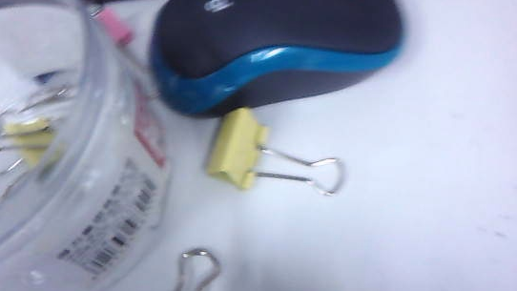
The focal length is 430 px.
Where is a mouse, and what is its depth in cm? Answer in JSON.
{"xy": [276, 27], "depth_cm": 14.6}
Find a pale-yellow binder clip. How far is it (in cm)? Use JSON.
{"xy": [240, 144], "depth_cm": 15.4}
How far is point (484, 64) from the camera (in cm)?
16.6
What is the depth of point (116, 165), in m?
0.121
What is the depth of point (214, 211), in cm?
16.0
